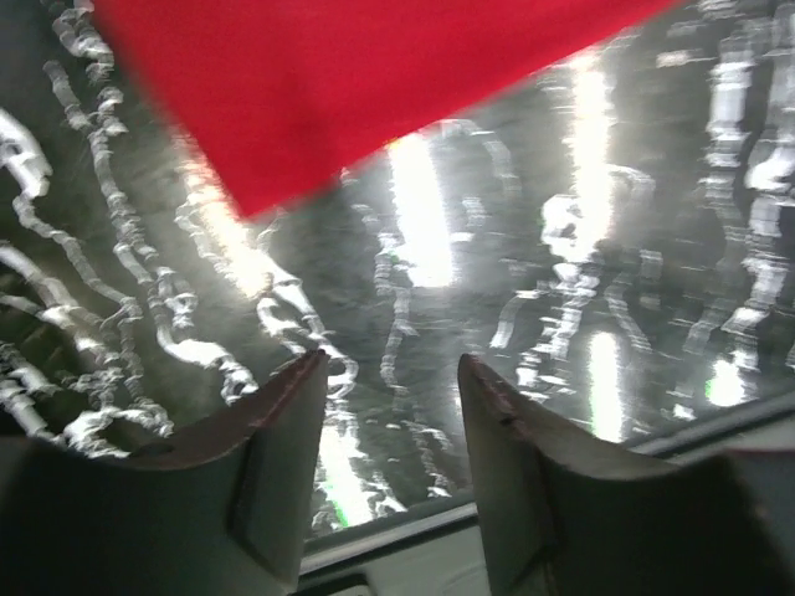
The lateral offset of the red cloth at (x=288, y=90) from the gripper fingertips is 4.9 centimeters to the left.
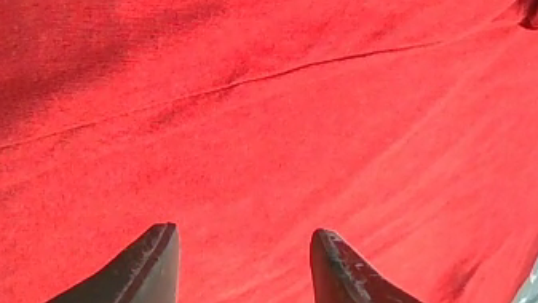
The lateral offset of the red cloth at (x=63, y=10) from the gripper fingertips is 4.9 centimeters to the left.
